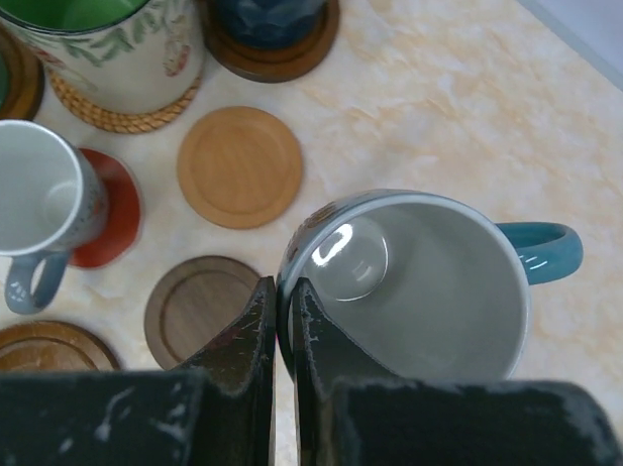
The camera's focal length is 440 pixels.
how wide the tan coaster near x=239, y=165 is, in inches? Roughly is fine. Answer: Somewhere near 4 in.
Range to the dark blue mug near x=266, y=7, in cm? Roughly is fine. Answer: It's 27 cm away.
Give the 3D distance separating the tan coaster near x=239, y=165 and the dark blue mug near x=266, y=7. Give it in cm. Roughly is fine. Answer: Around 11 cm, point to point.
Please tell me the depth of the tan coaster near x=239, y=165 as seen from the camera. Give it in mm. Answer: Depth: 316 mm.
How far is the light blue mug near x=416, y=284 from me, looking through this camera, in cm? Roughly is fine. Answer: Roughly 18 cm from the viewpoint.
